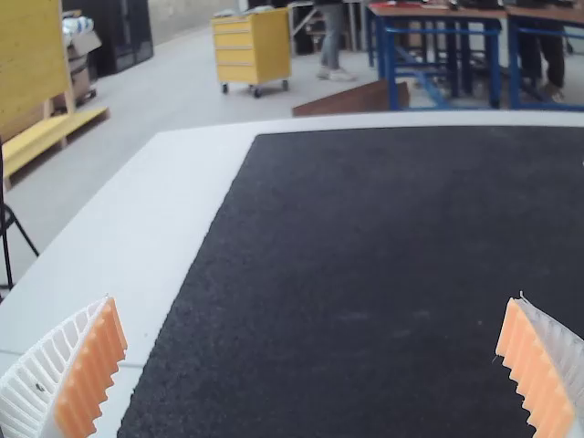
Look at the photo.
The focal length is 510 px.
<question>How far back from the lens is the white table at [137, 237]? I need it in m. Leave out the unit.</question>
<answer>0.65</answer>
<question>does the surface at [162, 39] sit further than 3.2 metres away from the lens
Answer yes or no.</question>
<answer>yes</answer>
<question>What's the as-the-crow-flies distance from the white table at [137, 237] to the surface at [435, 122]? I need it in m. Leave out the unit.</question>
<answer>0.62</answer>
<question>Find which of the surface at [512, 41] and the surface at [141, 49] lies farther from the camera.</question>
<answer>surface at [141, 49]</answer>
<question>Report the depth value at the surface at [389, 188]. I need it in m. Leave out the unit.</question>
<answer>0.69</answer>
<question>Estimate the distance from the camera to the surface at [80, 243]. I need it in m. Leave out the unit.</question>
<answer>0.65</answer>
